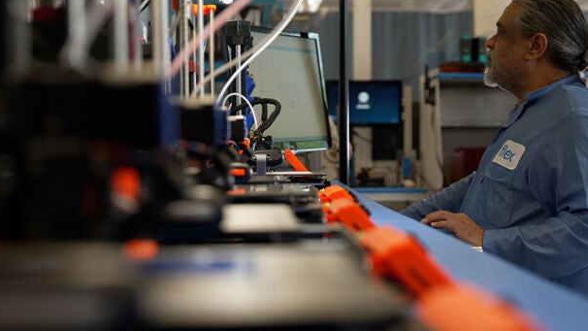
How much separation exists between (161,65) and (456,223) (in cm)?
85

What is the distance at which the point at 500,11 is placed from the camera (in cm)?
513

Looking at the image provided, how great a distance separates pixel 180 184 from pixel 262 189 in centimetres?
56

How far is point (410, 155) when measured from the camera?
490cm

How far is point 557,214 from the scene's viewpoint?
5.58 feet

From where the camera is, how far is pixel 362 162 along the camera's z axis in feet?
15.7

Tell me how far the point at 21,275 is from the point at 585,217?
4.70 ft

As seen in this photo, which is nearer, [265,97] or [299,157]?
[265,97]

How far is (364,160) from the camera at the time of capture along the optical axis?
4811 millimetres

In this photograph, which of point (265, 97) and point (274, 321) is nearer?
point (274, 321)

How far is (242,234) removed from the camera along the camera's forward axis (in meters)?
0.75

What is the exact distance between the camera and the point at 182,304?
41cm

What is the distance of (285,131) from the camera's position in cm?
263

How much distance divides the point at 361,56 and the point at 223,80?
416 centimetres

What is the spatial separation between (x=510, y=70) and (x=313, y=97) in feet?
2.82

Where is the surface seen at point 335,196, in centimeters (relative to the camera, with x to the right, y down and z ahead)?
(7, 5, 109)

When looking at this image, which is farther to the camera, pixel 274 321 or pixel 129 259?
pixel 129 259

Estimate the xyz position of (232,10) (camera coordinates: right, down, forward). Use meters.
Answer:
(-0.10, -0.25, 1.10)

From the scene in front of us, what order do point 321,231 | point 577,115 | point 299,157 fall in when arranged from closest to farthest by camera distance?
point 321,231 → point 577,115 → point 299,157

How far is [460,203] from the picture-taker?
224cm

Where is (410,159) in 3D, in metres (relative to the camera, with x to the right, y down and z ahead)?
(0.82, -0.04, 4.80)

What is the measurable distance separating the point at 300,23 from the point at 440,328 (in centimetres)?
691

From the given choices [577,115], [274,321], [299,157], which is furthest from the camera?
[299,157]
